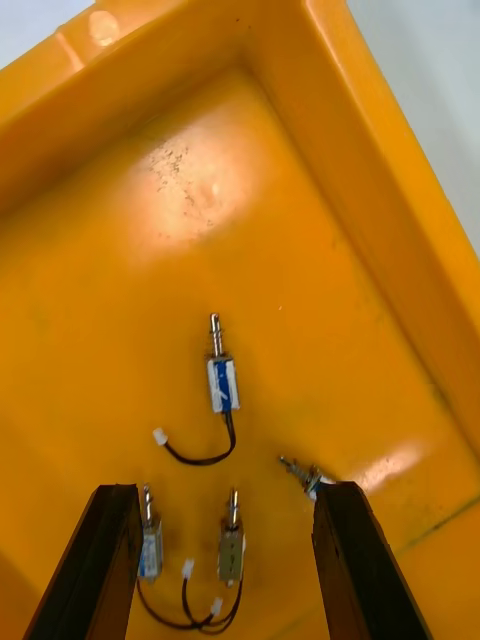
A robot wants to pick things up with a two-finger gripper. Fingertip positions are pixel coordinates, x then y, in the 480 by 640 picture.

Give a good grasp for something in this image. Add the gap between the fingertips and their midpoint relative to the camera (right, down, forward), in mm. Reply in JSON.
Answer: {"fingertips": [[198, 527], [260, 526]], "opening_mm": 37, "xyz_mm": [0, 130, 234]}

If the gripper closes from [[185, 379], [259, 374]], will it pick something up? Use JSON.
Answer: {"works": true}

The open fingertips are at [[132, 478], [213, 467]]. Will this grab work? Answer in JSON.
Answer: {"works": false, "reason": "misses"}

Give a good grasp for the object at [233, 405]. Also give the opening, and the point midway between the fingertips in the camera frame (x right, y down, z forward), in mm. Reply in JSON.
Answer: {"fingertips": [[190, 389], [255, 384]], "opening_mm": 37, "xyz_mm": [-4, 43, 222]}

